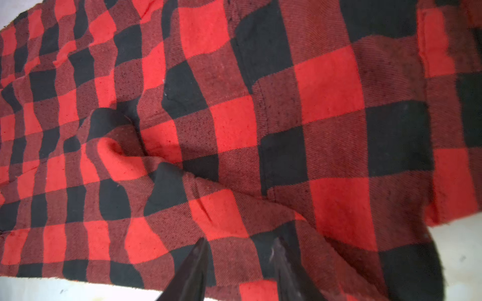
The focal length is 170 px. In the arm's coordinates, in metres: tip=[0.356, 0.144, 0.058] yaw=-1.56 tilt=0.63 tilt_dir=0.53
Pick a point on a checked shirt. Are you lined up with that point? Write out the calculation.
Checked shirt: pixel (326, 85)
Spot straight below the gripper: (248, 232)
Gap right in the image ≈ 0.051 m
Gap up in the image ≈ 0.091 m
Image right, in the arm's axes = (cos(yaw), sin(yaw)) = (cos(-1.56), sin(-1.56)) = (0.011, -1.000)
Image up, in the arm's axes = (-sin(yaw), cos(yaw)) = (1.000, 0.011)
Move = gap right × image right + gap up × image up = 0.051 × (0.011, -1.000) + 0.091 × (1.000, 0.011) = (0.092, -0.050) m
Goal = tip + move = (0.356, 0.144) + (0.092, -0.050) = (0.448, 0.094) m
Distance to move = √(0.092² + (-0.050)²) = 0.105 m
Lined up (within 0.02 m)? 0.105 ≥ 0.02, so no
